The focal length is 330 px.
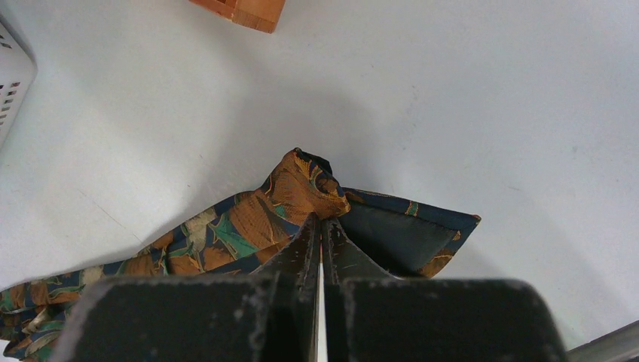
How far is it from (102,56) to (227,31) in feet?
0.410

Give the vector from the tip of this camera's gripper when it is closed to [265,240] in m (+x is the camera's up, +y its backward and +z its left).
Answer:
(-0.021, -0.066, 0.037)

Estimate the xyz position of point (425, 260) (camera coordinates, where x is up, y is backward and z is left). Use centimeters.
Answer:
(-3.6, -14.6, -4.6)

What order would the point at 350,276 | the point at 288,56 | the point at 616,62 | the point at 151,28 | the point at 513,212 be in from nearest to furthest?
1. the point at 350,276
2. the point at 616,62
3. the point at 513,212
4. the point at 288,56
5. the point at 151,28

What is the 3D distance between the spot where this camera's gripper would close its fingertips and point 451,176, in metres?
0.096

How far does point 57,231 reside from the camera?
13.75 inches

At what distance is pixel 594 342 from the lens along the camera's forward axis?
194mm

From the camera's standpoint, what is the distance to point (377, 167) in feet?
0.696

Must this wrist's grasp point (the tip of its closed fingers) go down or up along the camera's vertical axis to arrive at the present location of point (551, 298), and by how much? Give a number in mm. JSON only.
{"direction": "down", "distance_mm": 54}

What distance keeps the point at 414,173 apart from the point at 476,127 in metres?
0.044

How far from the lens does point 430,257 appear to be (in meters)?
0.146

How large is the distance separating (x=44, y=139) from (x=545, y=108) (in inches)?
16.63

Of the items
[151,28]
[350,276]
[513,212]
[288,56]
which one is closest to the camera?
[350,276]

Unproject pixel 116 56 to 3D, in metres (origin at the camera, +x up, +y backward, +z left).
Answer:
(0.102, -0.262, 0.168)

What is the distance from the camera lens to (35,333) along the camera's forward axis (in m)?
0.369

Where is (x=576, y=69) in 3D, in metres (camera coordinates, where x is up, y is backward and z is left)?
(0.057, -0.165, -0.130)

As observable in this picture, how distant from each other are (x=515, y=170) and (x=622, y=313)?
0.103 metres

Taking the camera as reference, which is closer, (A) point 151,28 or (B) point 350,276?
(B) point 350,276

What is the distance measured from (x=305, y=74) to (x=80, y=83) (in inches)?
8.46

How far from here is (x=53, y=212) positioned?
343mm

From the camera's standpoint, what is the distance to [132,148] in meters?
0.282

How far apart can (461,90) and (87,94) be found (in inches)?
11.99

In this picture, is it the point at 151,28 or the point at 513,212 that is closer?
the point at 513,212

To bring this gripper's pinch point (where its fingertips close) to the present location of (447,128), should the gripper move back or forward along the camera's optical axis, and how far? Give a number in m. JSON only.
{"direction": "forward", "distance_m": 0.043}

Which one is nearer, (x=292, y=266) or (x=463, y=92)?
(x=292, y=266)

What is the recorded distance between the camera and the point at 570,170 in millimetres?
176

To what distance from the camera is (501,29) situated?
17.1 centimetres
